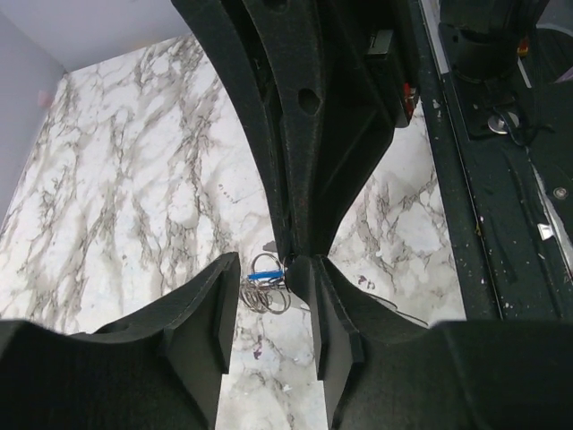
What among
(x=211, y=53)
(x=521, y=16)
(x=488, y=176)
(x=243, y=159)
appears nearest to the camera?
(x=211, y=53)

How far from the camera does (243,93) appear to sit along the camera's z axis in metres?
0.131

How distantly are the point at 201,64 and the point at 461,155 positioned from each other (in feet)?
1.510

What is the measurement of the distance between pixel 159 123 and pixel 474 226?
1.624 ft

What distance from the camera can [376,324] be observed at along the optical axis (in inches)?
3.05

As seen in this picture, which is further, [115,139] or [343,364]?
[115,139]

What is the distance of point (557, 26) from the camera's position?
422mm

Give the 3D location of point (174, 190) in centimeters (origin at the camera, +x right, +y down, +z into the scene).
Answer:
(-16.7, -4.2, 50.8)

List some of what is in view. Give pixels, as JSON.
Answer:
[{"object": "keyring", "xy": [266, 288]}]

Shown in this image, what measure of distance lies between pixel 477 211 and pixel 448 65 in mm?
204

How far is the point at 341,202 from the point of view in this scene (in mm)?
169

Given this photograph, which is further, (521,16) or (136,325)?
(521,16)

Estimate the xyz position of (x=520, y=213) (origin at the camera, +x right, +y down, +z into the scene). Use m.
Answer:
(0.231, -0.006, 0.347)

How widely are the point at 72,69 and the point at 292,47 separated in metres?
0.887

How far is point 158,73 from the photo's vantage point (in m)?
0.649

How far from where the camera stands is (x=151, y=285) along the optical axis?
45.0cm

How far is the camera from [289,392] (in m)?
0.344

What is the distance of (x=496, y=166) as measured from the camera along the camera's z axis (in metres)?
0.375
